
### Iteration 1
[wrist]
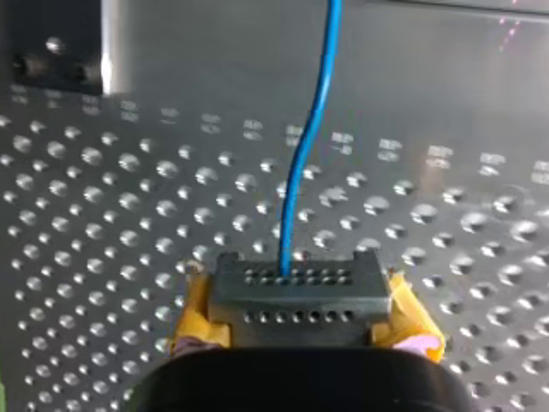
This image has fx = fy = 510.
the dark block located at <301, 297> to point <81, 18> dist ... 7.0 inches
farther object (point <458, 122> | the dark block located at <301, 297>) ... Point <458, 122>
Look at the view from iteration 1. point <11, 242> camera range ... 11.4 inches

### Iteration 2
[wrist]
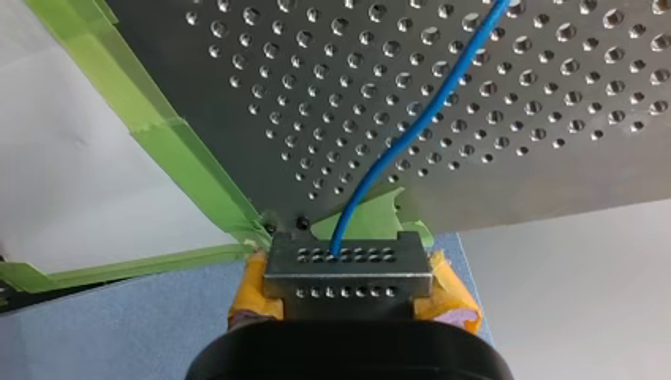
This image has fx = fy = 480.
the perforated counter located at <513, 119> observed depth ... 10.7 inches

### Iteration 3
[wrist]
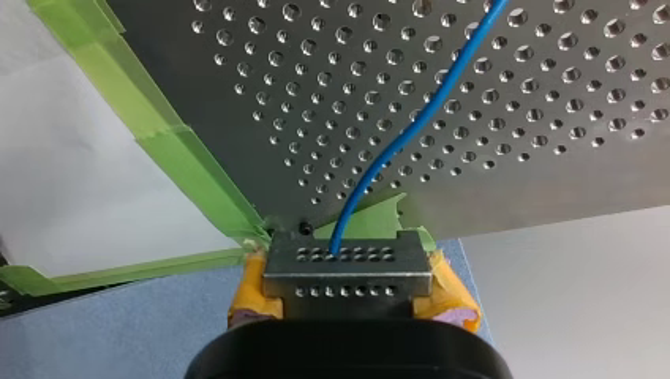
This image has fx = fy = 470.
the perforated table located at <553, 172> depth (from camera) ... 11.7 inches
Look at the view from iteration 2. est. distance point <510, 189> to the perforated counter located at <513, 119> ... 2.3 inches
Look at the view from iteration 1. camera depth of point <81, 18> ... 9.0 inches
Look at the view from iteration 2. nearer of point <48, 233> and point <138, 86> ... Point <138, 86>
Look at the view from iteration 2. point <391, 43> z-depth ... 9.7 inches
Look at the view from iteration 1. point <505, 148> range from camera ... 7.8 inches
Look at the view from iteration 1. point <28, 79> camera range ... 9.7 inches
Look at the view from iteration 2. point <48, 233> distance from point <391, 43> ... 14.1 inches
